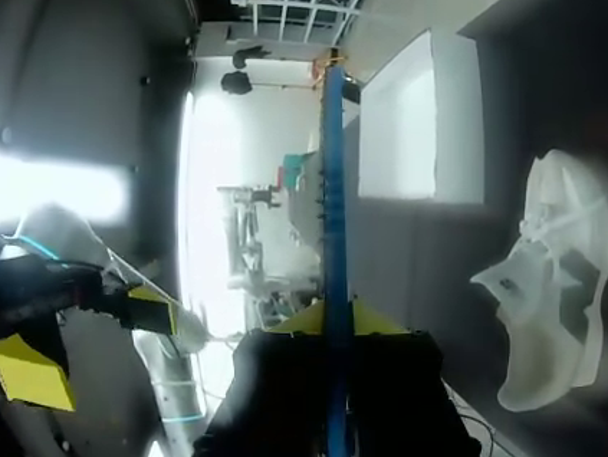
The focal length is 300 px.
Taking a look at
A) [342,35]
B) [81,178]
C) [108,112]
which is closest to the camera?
[81,178]

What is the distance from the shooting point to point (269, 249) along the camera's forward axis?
457.5cm

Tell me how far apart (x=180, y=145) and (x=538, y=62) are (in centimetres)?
486.9

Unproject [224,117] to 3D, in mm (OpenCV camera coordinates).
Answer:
(-1289, -1717, 4471)

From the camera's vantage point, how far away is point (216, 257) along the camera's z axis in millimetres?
4633

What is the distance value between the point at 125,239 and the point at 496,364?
467.0 centimetres

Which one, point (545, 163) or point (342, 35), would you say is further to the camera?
point (342, 35)

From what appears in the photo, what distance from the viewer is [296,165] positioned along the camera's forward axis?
299.3 cm

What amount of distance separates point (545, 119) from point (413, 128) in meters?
0.296

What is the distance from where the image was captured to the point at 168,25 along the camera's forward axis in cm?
351.9

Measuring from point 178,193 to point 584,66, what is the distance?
4874mm

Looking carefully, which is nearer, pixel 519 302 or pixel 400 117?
pixel 519 302

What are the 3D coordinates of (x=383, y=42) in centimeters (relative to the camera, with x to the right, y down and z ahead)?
(81.1, -199.3, 274.1)

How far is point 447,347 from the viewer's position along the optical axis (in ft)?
1.710

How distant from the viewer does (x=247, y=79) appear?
14.044 ft

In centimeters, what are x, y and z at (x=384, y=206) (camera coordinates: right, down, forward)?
(23.3, -6.3, 86.1)

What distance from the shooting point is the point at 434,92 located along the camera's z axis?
1.279 ft

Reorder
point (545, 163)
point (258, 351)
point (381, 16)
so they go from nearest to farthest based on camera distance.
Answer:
point (258, 351), point (545, 163), point (381, 16)

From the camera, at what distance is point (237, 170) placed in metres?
4.560

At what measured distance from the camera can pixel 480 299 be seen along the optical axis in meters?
0.430

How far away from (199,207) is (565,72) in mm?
4756

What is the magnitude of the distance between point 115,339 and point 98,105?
2.907m

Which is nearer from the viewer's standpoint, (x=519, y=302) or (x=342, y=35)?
(x=519, y=302)
